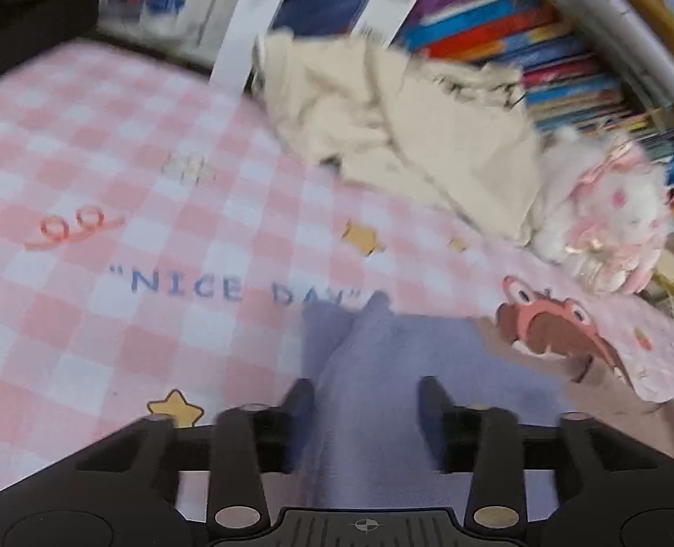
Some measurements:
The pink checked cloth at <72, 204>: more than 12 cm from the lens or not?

Yes.

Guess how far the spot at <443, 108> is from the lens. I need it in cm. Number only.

41.8

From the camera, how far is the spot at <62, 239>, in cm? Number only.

21.6

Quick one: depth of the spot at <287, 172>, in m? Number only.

0.356

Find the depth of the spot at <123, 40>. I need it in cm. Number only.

41.1

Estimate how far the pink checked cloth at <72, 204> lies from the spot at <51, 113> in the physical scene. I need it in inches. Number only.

4.5

